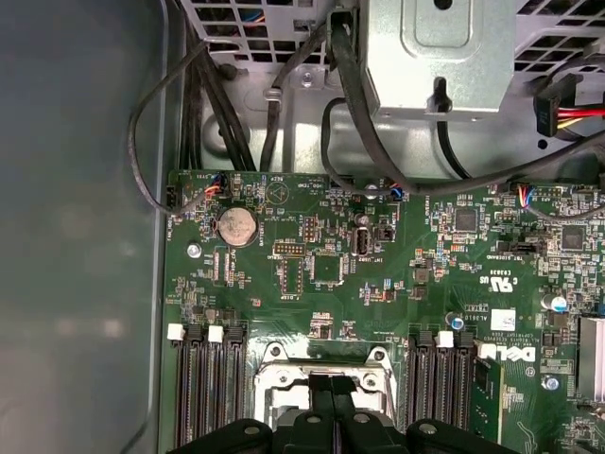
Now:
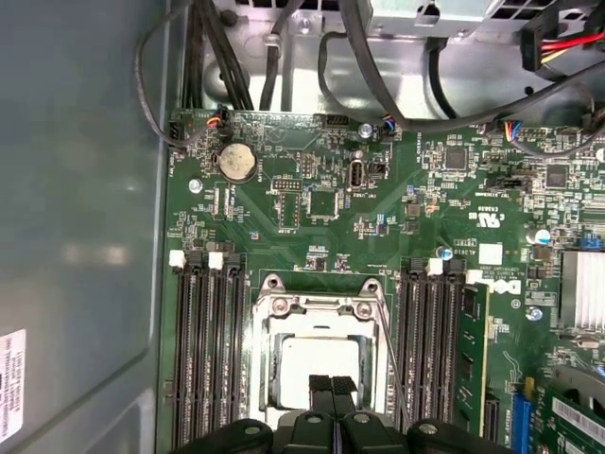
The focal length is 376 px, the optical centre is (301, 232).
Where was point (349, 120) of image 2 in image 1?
[354, 180]
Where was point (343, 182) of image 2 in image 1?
[348, 245]
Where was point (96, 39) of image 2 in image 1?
[86, 127]
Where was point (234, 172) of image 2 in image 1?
[235, 238]
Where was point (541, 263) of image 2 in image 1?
[557, 329]
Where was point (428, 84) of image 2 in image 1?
[437, 141]
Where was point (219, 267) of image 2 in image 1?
[220, 340]
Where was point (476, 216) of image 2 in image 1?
[488, 280]
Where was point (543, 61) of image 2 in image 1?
[558, 127]
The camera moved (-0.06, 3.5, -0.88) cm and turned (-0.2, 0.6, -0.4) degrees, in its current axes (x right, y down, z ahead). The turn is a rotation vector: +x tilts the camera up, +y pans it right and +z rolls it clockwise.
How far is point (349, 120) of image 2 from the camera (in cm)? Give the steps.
In image 1: (354, 180)
Lens distortion: small
Corrected for the turn = (354, 180) rotated by (0.2, -0.6, 0.4) degrees = (350, 179)
Parallax in y = 179 − 120 = 59 px
Pixels from centre = 179 − 232 = -53 px
Depth = (focal length × move down − pixels from centre × move ahead) ÷ parallax = (376 × 3.5 − (-53) × (-0.88)) ÷ 59 = (1316 − 46.64) ÷ 59 = 1269.36 ÷ 59 = 21.5 cm
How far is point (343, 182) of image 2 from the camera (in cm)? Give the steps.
In image 1: (348, 245)
Lens distortion: small
Corrected for the turn = (348, 245) rotated by (0.2, -0.6, 0.4) degrees = (344, 244)
Parallax in y = 244 − 182 = 62 px
Pixels from centre = 244 − 232 = 12 px
Depth = (focal length × move down − pixels from centre × move ahead) ÷ parallax = (376 × 3.5 − 12 × (-0.88)) ÷ 62 = (1316 − (-10.56)) ÷ 62 = 1326.56 ÷ 62 = 21.4 cm
